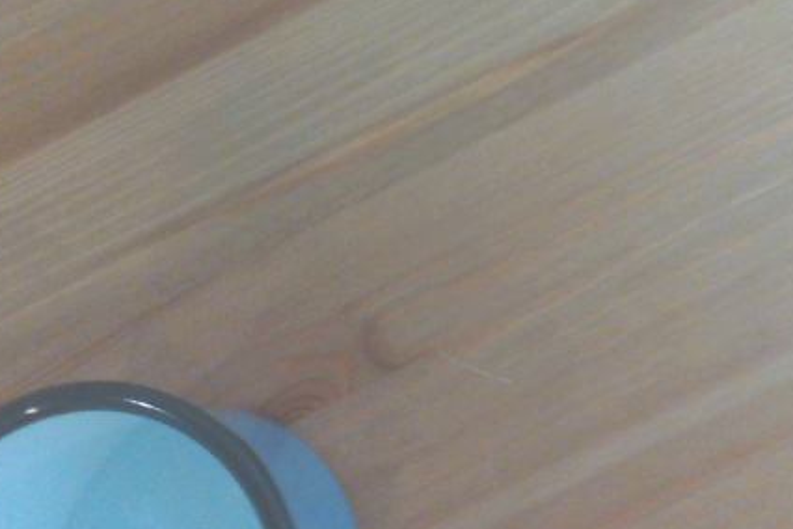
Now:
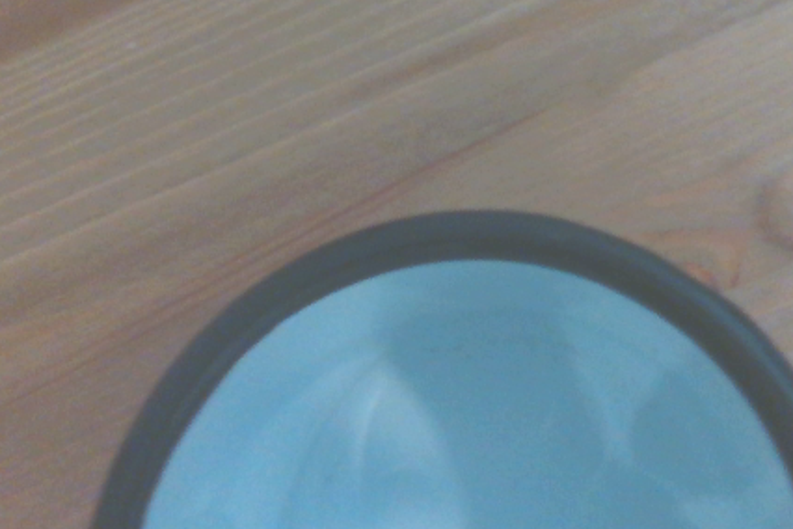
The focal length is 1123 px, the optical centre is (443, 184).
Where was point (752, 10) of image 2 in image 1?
[359, 199]
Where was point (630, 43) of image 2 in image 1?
[277, 227]
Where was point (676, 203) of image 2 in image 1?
[309, 340]
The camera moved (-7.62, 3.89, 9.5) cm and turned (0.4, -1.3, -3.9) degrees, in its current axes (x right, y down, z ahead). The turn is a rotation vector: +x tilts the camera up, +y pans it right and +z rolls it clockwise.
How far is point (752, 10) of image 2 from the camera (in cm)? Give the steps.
Same point in image 1: (359, 199)
Lens distortion: small
Corrected for the turn = (359, 199) rotated by (-0.4, 1.3, 3.9) degrees = (383, 202)
Parallax in x = 383 - 752 = -369 px
Pixels from centre = 383 - 443 = -60 px
Depth = (focal length × move right - pixels from centre × move ahead) / parallax = (1123 × (-7.62) - (-60) × 9.5) / (-369) = (-8557.26 - (-570)) / (-369) = -7987.26 / (-369) = 21.6 cm
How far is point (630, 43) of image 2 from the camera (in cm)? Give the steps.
Same point in image 1: (277, 227)
Lens distortion: small
Corrected for the turn = (277, 227) rotated by (-0.4, 1.3, 3.9) degrees = (300, 224)
Parallax in x = 300 - 630 = -330 px
Pixels from centre = 300 - 443 = -143 px
Depth = (focal length × move right - pixels from centre × move ahead) / parallax = (1123 × (-7.62) - (-143) × 9.5) / (-330) = (-8557.26 - (-1358.5)) / (-330) = -7198.76 / (-330) = 21.8 cm
